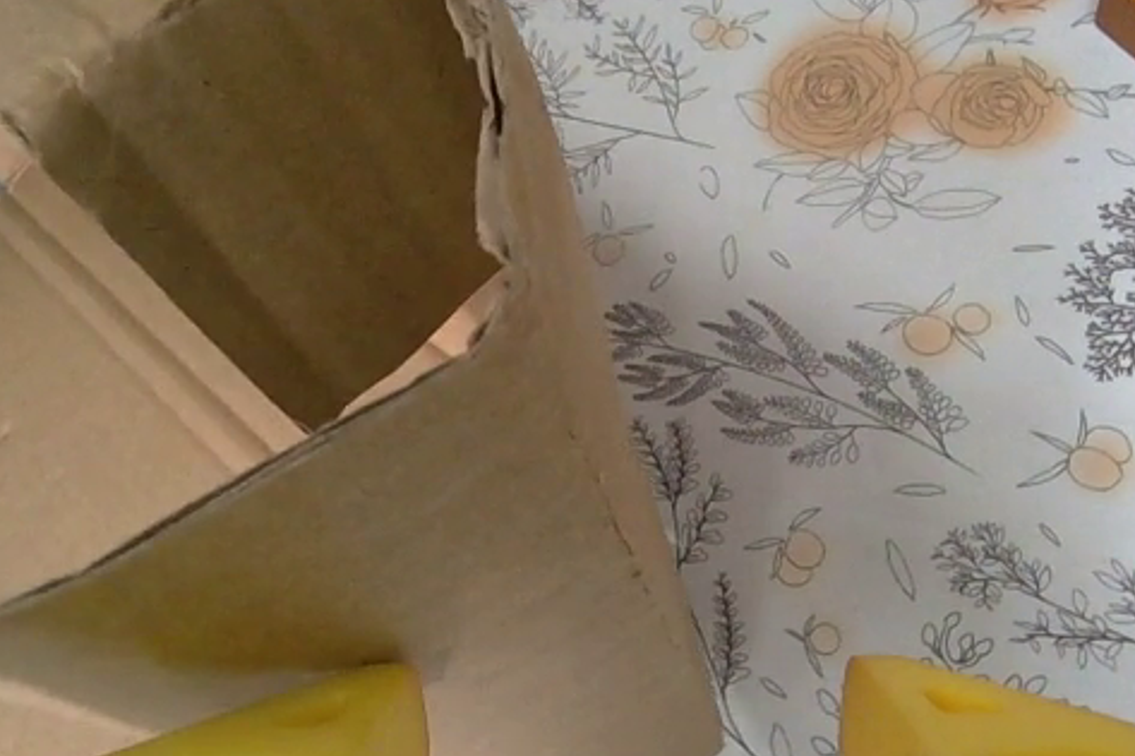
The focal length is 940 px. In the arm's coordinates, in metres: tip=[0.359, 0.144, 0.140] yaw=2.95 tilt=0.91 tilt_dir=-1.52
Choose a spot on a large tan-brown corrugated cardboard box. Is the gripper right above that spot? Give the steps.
Large tan-brown corrugated cardboard box: at (207, 22)
Spot straight below the gripper: (800, 744)
Gap right in the picture ~ -0.024 m
Gap up in the picture ~ 0.054 m
Picture right, in the arm's axes = (cos(yaw), sin(yaw)) = (cos(2.95), sin(2.95)) = (-0.982, 0.190)
Picture up, in the arm's axes = (-sin(yaw), cos(yaw)) = (-0.190, -0.982)
Move = gap right * picture right + gap up * picture up = -0.024 * (-0.982, 0.190) + 0.054 * (-0.190, -0.982) = (0.013, -0.058) m
Target = tip + move = (0.359, 0.144) + (0.013, -0.058) = (0.372, 0.086) m
Length of the move = sqrt(0.013**2 + (-0.058)**2) = 0.059 m
Lined up (within 0.02 m)? 0.059 >= 0.02, so no
